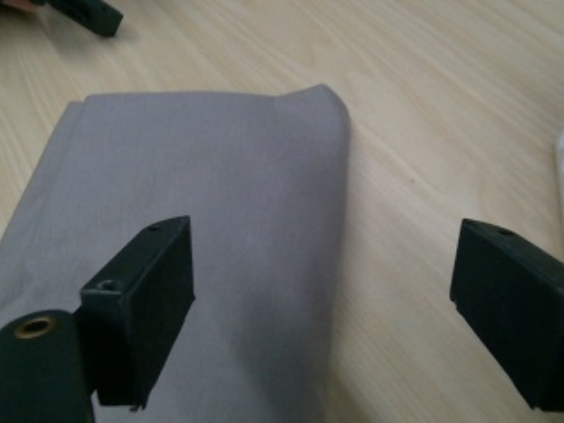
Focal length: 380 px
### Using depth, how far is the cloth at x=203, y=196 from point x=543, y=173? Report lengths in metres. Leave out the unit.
0.168

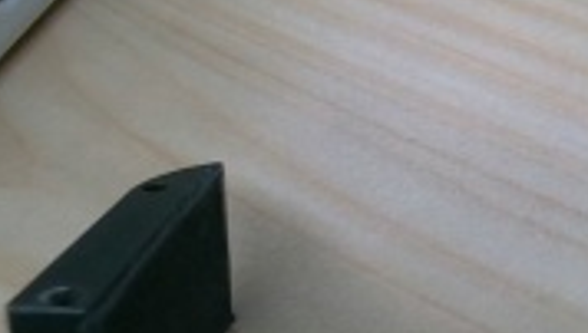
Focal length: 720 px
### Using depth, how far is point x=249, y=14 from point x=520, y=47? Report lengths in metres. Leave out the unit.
0.049

